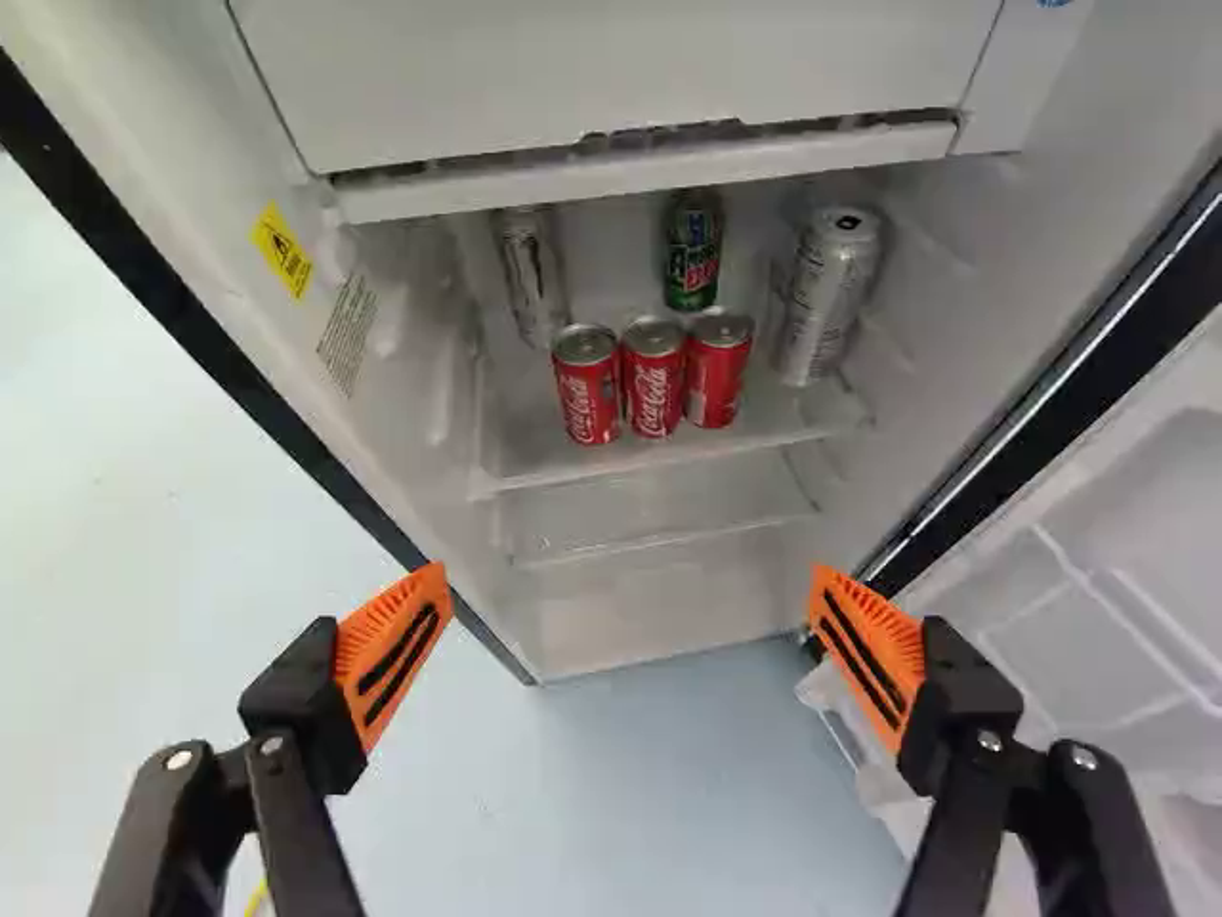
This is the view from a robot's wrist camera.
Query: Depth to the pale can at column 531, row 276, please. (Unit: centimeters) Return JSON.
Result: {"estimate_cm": 45.5}
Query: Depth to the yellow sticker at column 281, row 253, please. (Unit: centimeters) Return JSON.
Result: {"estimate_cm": 19.6}
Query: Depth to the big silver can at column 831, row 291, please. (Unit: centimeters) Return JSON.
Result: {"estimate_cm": 39.0}
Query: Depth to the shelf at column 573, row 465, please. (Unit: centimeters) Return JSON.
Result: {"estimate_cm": 43.0}
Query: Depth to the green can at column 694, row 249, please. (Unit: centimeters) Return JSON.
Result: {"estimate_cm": 49.3}
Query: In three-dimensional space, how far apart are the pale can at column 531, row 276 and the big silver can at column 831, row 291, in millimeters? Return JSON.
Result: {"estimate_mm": 282}
